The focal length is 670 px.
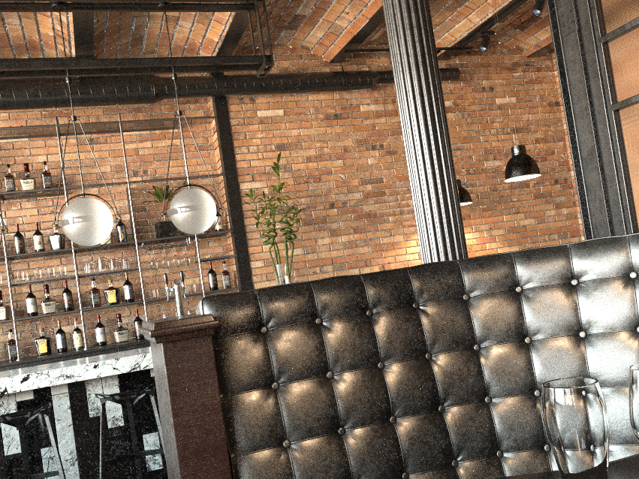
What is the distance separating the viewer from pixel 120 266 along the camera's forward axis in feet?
21.3

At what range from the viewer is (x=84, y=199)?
15.0 ft

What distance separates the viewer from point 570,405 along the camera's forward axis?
1.09m

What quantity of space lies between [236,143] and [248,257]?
3.78 feet

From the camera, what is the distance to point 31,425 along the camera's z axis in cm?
427

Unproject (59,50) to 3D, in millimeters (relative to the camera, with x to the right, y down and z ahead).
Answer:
(-2311, -1679, 5999)

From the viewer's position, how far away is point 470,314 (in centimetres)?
224

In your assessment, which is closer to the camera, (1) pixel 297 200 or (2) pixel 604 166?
(2) pixel 604 166

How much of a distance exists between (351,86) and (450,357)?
202 inches

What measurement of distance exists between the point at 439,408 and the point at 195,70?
372 cm

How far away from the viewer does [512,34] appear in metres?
7.60

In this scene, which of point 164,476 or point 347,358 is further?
point 164,476

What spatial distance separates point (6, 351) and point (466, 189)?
16.5 ft

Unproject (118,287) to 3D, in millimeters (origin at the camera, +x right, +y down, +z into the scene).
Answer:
(-1983, 471, 6583)

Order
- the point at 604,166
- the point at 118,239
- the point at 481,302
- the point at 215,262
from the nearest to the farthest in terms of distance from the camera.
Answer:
1. the point at 481,302
2. the point at 604,166
3. the point at 118,239
4. the point at 215,262

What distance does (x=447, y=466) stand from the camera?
2.09 metres

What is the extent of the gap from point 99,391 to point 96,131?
316 centimetres

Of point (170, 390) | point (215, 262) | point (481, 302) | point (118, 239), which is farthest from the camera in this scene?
point (215, 262)

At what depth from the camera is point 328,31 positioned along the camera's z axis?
21.5 ft

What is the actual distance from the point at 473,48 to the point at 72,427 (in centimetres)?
590

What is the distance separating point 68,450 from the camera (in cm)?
433

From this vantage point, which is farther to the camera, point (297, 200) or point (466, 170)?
point (466, 170)

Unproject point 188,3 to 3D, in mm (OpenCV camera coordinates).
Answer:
(-999, -1795, 5124)
